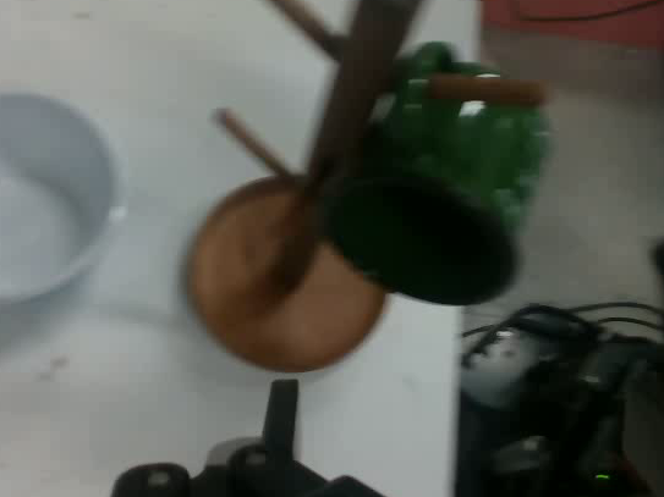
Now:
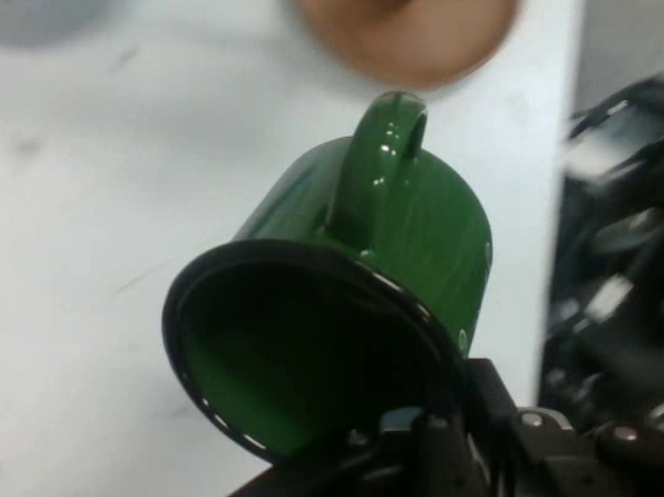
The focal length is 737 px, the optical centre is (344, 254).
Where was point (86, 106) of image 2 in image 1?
[22, 412]
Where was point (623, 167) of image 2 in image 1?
[513, 388]
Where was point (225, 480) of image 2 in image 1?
out of view
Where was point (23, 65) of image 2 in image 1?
out of view
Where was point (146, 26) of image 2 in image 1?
[82, 333]
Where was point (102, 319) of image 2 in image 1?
out of view
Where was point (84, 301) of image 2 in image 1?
out of view
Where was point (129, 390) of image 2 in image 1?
out of view
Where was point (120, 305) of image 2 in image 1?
out of view
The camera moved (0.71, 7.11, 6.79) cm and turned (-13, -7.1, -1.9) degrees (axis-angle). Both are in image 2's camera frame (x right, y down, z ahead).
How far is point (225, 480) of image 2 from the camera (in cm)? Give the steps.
Match in image 1: out of view, so can't triangulate
Estimated depth ≈ 43.6 cm
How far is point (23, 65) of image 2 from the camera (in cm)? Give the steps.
Match in image 1: out of view, so can't triangulate
Estimated depth ≈ 44.7 cm
